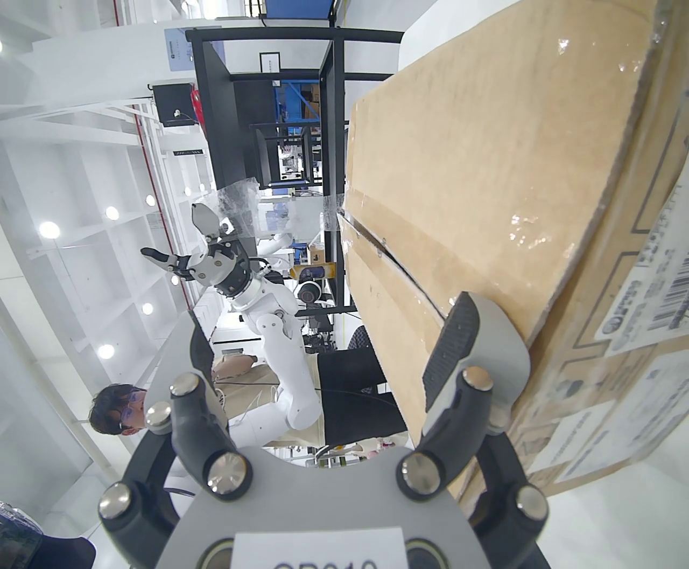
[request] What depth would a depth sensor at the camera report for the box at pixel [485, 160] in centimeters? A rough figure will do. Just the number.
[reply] 10
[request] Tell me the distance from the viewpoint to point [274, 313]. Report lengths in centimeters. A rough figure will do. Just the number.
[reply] 50
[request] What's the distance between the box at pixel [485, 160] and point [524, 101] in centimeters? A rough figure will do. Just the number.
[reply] 2
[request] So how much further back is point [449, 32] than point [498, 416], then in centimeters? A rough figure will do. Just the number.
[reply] 27
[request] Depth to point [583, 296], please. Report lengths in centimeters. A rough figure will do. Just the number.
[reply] 7
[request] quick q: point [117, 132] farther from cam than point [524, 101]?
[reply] yes
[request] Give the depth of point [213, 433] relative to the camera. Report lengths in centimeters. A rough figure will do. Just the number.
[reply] 7
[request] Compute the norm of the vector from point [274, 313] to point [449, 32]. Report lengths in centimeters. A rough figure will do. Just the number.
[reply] 53
